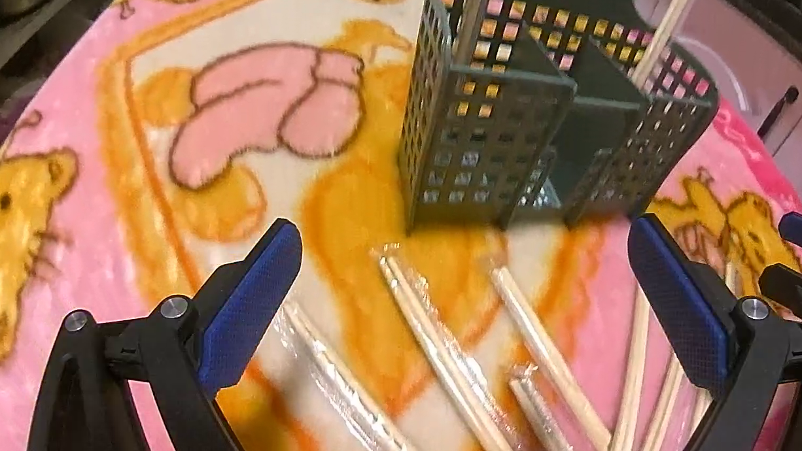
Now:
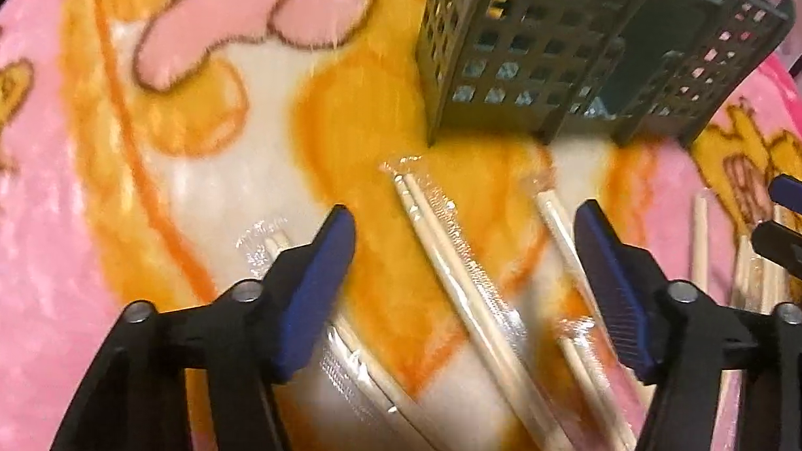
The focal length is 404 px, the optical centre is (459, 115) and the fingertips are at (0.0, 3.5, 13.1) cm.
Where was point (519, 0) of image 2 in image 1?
[464, 129]
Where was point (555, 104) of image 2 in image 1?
[506, 199]
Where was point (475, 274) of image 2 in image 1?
[441, 331]
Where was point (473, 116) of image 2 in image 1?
[440, 212]
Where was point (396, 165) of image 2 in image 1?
[380, 250]
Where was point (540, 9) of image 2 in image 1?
[481, 133]
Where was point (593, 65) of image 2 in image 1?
[532, 169]
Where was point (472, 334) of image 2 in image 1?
[439, 376]
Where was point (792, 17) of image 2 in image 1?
[716, 104]
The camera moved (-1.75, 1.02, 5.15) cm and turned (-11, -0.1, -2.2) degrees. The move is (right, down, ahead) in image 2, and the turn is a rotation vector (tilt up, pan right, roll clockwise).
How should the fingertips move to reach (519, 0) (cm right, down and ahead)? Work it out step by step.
In image 1: (464, 129)
Lens distortion: small
Corrected for the turn = (464, 129) rotated by (11, 0.1, 2.2) degrees = (466, 51)
Shift in x = 466 − 519 = -53 px
Pixels from centre = 466 − 459 = 7 px
Depth = (focal length × move right − pixels from centre × move ahead) ÷ shift = (404 × (-1.75) − 7 × 5.15) ÷ (-53) = (-707 − 36.05) ÷ (-53) = -743.05 ÷ (-53) = 14.0 cm
Right of the camera ≈ 2.2 cm
Down from the camera ≈ -4.1 cm
From the fingertips = (right, down, depth) − fingertips = (2.2, -4.1, 14.0) − (0.0, 3.5, 13.1) = (2.2, -7.6, 0.9) cm
Would closing now pinch that exact spot? no
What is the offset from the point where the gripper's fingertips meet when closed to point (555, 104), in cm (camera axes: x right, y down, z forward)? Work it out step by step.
In image 1: (506, 199)
Lens distortion: small
Corrected for the turn = (506, 199) rotated by (11, 0.1, 2.2) degrees = (504, 122)
Shift in x = 504 − 555 = -51 px
Pixels from centre = 504 − 459 = 45 px
Depth = (focal length × move right − pixels from centre × move ahead) ÷ shift = (404 × (-1.75) − 45 × 5.15) ÷ (-51) = (-707 − 231.75) ÷ (-51) = -938.75 ÷ (-51) = 18.4 cm
Right of the camera = (x − centre x) × depth ÷ focal length = (555 − 459) × 18.4 ÷ 404 = 4.4 cm
Down from the camera = (y − centre y) × depth ÷ focal length = (104 − 115) × 18.4 ÷ 404 = -0.5 cm
From the fingertips = (right, down, depth) − fingertips = (4.4, -0.5, 18.4) − (0.0, 3.5, 13.1) = (4.4, -4.0, 5.3) cm
Would closing now pinch that exact spot? no
